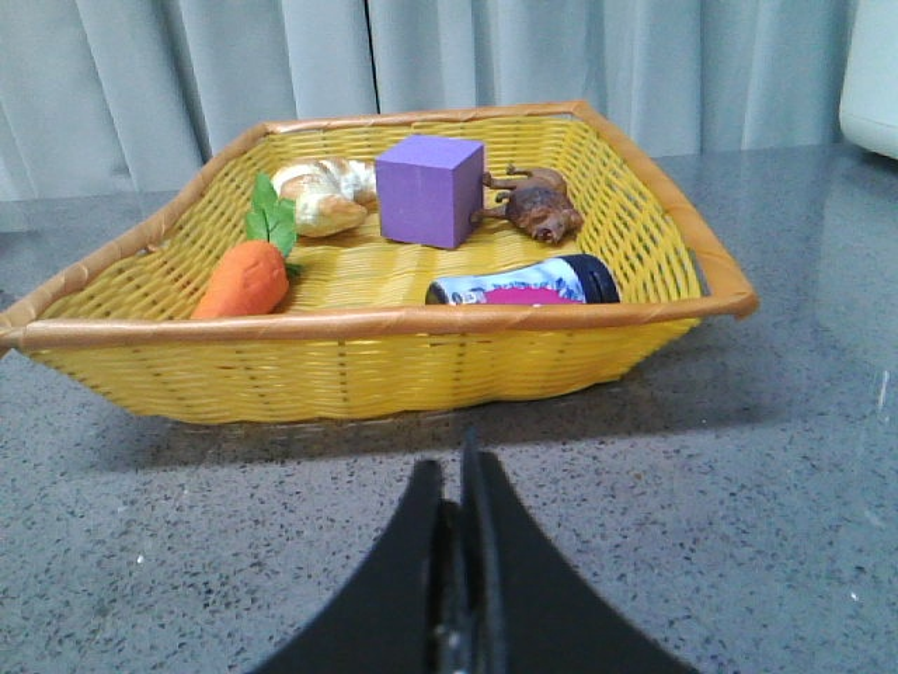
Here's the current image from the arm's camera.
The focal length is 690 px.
Would the toy carrot be cut away before the middle if you cropped the photo bit by bit from its left side?
Answer:
yes
After the wrist spins the camera half a turn around its viewing axis, where would the toy carrot be relative to the purple block seen at (428,174): left or right?
Answer:
right
If this image were a map with north pointing down, which of the purple block seen at (428,174) or the toy carrot would lie further north?
Answer:
the toy carrot
